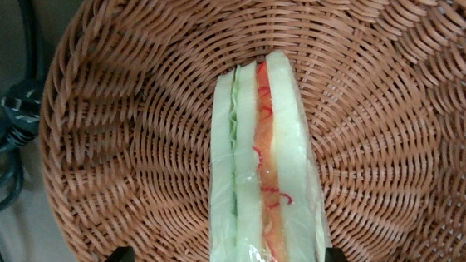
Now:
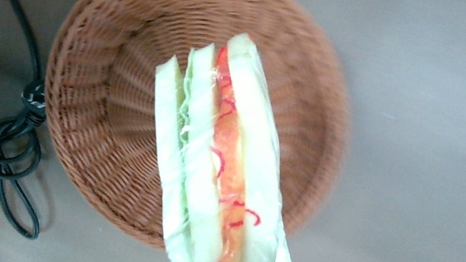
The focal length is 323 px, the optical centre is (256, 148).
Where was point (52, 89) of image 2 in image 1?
[55, 103]
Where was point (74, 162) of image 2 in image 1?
[74, 216]
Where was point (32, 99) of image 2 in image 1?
[19, 108]
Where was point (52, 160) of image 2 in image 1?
[39, 193]
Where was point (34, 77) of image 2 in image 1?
[26, 74]
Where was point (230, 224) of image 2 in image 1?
moved
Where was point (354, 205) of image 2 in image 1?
out of view
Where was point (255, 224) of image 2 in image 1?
moved
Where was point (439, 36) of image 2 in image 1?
out of view
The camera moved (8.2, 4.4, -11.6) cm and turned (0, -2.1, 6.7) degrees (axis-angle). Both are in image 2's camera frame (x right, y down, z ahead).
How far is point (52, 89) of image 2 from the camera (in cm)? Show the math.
Match in image 1: (55, 103)
Lens distortion: small
Corrected for the turn = (55, 103) rotated by (0, 2.1, -6.7) degrees = (67, 127)
Disparity in y = 127 − 89 = 38 px
Pixels from centre = 127 − 148 = -21 px
Depth = (focal length × move down − pixels from centre × move ahead) / disparity = (323 × 4.4 − (-21) × (-11.6)) / 38 = (1421.2 − 243.6) / 38 = 1177.6 / 38 = 31.0 cm
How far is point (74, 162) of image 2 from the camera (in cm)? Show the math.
Match in image 1: (74, 216)
Lens distortion: small
Corrected for the turn = (74, 216) rotated by (0, 2.1, -6.7) degrees = (98, 234)
Disparity in y = 234 − 162 = 72 px
Pixels from centre = 234 − 148 = 86 px
Depth = (focal length × move down − pixels from centre × move ahead) / disparity = (323 × 4.4 − 86 × (-11.6)) / 72 = (1421.2 − (-997.6)) / 72 = 2418.8 / 72 = 33.6 cm
